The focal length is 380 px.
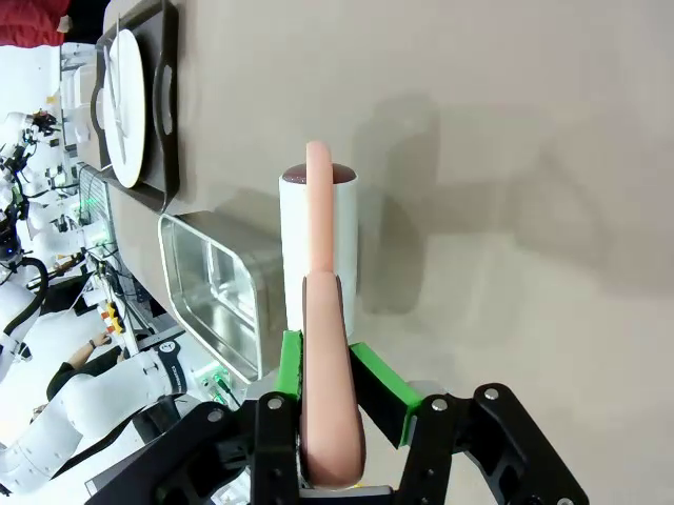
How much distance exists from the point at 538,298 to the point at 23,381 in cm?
465.1

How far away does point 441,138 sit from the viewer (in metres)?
0.197

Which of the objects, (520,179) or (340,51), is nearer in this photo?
(520,179)

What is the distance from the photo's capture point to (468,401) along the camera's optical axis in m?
0.109

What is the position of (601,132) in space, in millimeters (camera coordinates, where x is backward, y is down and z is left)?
(-137, -56, -119)

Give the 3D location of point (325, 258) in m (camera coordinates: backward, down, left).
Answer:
(-0.170, 0.000, 0.005)

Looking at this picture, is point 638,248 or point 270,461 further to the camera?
point 638,248

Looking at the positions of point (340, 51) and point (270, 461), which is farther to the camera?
point (340, 51)

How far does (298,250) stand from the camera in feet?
0.644

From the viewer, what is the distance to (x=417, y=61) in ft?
0.627

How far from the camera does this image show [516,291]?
0.190 m

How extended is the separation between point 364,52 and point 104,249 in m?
1.729

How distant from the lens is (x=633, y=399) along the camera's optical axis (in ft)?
0.490

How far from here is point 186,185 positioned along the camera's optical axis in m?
0.431

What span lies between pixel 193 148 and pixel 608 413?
442 mm

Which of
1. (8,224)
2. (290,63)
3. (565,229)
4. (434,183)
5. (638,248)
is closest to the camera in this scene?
(638,248)

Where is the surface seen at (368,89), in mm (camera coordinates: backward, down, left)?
(-220, -103, -19)

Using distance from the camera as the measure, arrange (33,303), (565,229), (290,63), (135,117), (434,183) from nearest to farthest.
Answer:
1. (565,229)
2. (434,183)
3. (290,63)
4. (135,117)
5. (33,303)

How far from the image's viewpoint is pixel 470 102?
0.179 meters

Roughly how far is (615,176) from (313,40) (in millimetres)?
207

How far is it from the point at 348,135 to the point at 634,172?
0.172 meters

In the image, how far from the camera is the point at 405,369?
10.33 inches

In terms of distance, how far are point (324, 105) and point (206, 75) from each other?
17.3 centimetres
